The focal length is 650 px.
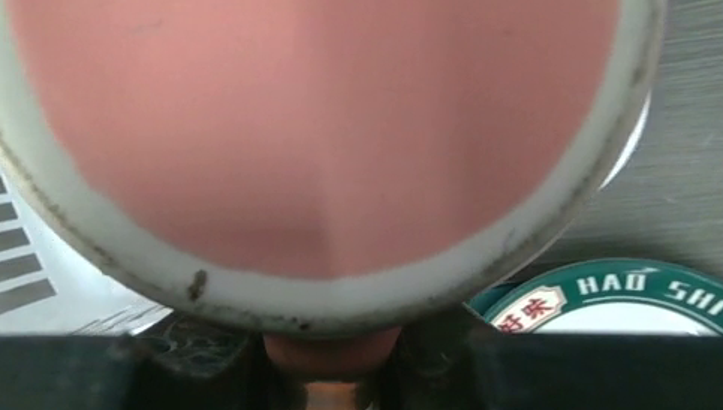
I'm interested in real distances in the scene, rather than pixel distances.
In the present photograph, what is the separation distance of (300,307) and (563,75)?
3.8cm

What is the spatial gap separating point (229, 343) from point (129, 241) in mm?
17

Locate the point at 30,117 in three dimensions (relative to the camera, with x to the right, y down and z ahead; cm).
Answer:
(-3.7, -1.0, 7.1)

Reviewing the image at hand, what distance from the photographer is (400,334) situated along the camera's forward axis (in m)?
0.086

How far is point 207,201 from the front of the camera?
0.071 meters

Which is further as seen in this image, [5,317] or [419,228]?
[5,317]

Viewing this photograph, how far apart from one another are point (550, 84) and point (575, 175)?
11mm

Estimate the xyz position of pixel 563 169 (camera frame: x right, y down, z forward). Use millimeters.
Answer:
(22, -4, 72)

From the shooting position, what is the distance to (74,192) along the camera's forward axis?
0.072m

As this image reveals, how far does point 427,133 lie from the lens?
0.070 metres

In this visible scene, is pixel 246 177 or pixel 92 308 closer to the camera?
pixel 246 177

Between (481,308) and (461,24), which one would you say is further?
(481,308)

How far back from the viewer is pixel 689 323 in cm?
35.6

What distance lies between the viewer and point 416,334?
0.276ft

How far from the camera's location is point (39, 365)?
0.110 ft

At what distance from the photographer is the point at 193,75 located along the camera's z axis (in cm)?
6.9

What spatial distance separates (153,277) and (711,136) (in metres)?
0.367

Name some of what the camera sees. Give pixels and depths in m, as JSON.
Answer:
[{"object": "pink glazed ceramic mug", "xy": [306, 51], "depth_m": 0.068}]
